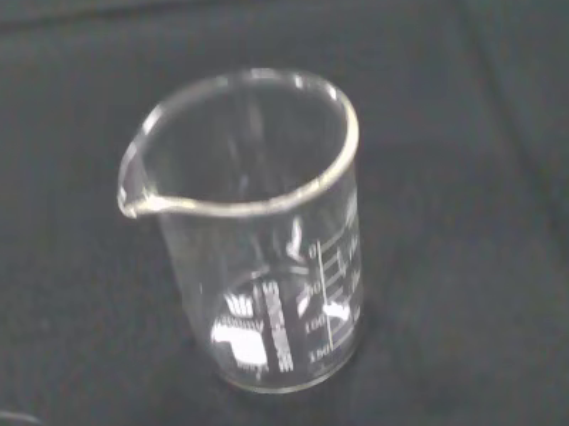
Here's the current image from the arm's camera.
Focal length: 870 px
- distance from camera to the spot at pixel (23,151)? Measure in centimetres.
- About 42.1 centimetres.
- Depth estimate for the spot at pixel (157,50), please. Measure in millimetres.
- Around 468 millimetres.
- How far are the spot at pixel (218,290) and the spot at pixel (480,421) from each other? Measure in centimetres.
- They're about 10.0 centimetres apart.
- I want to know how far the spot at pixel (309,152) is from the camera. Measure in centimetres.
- Estimated at 30.6 centimetres.
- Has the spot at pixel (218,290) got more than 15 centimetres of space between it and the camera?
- yes
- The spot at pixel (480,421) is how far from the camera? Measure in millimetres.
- The camera is 296 millimetres from the spot at pixel (480,421).
